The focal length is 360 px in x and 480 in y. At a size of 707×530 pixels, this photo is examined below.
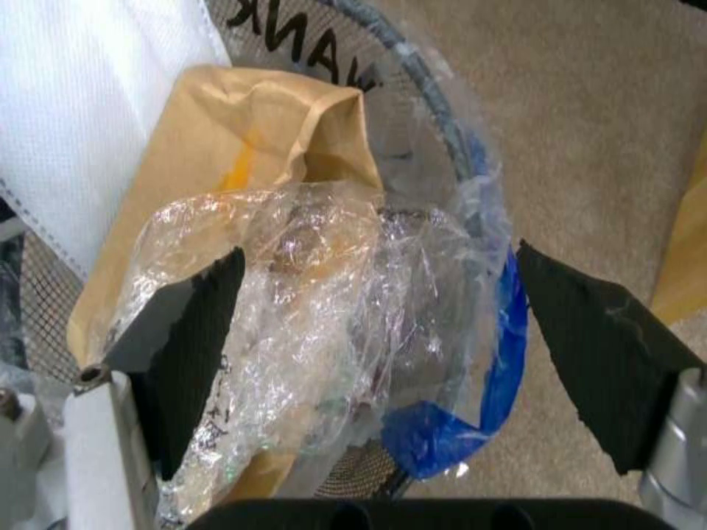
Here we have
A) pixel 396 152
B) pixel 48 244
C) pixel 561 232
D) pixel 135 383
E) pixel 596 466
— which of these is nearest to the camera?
pixel 135 383

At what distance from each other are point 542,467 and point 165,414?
45.4 cm

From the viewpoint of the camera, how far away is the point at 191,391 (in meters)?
0.091

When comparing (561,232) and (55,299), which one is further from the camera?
(561,232)

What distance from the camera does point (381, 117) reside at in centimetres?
23.6

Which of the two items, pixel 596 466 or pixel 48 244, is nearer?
pixel 48 244

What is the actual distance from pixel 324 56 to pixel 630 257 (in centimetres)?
48.4

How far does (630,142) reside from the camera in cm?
55.0

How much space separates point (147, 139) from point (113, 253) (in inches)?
1.97

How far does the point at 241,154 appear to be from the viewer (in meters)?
0.210

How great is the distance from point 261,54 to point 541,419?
42.6 centimetres

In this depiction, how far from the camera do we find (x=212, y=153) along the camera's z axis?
20.7 cm

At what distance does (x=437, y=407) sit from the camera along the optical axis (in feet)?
0.597

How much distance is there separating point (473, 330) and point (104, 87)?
0.679ft

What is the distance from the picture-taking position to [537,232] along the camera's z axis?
0.512m

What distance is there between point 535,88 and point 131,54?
1.954ft

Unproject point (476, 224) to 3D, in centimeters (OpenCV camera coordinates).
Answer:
(6.4, -1.6, 19.0)

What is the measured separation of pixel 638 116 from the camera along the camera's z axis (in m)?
0.563

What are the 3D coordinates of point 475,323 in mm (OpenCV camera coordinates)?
(62, 23, 185)

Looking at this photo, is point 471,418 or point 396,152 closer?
point 471,418

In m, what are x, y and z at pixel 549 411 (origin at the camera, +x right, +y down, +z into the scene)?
(0.236, 0.135, 0.436)

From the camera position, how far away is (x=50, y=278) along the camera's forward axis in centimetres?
19.2

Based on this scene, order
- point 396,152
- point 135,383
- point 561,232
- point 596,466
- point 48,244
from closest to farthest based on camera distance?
point 135,383
point 48,244
point 396,152
point 596,466
point 561,232
